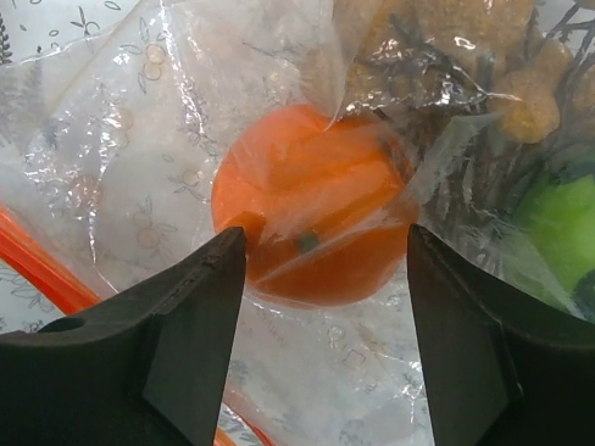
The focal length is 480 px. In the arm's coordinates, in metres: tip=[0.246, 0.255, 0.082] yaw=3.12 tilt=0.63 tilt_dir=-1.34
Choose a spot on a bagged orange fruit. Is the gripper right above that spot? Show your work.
Bagged orange fruit: at (311, 196)
Where the gripper would land: (325, 237)
Error right in the image: about -0.004 m
Error up in the image: about 0.012 m
Image right, in the arm's axes = (cos(yaw), sin(yaw)) = (cos(3.12), sin(3.12)) = (-1.000, 0.022)
Image up, in the arm's axes = (-sin(yaw), cos(yaw)) = (-0.022, -1.000)
Move = error right * image right + error up * image up = -0.004 * (-1.000, 0.022) + 0.012 * (-0.022, -1.000) = (0.004, -0.012) m
Target = tip + move = (0.246, 0.255) + (0.004, -0.012) = (0.250, 0.243) m
Distance to move = sqrt(0.004^2 + (-0.012)^2) = 0.013 m
Lined up (within 0.02 m)? 0.013 < 0.02, so yes
